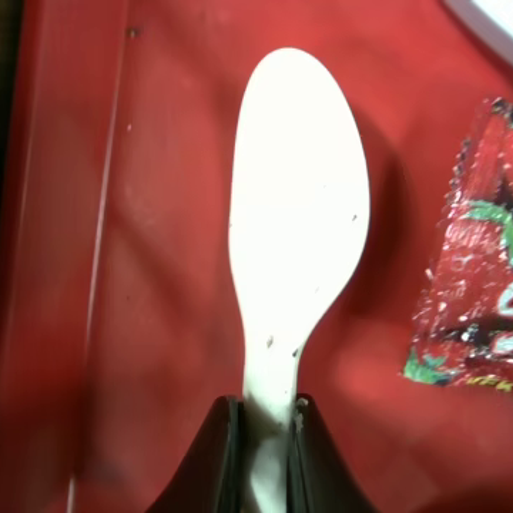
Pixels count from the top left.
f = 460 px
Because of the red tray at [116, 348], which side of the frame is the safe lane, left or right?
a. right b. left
a
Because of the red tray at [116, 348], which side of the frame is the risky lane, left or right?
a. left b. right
a
